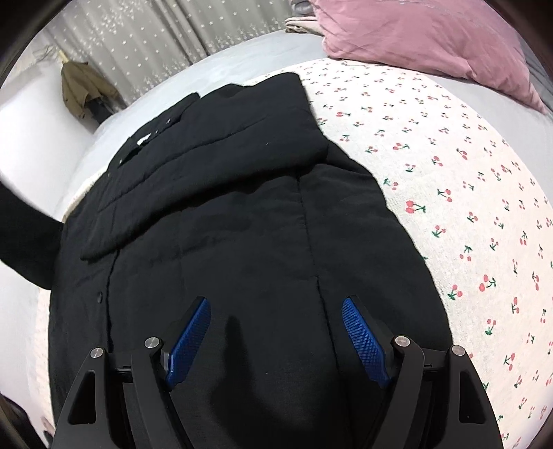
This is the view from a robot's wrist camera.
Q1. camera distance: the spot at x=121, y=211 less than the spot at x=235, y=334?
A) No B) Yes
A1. A) No

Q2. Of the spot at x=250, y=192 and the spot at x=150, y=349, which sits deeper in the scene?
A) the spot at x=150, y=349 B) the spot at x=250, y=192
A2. B) the spot at x=250, y=192

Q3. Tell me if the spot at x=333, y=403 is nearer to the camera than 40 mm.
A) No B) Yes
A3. A) No

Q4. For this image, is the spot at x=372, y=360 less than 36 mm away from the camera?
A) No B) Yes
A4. A) No

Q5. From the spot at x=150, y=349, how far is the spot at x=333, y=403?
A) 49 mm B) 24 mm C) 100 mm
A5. C) 100 mm

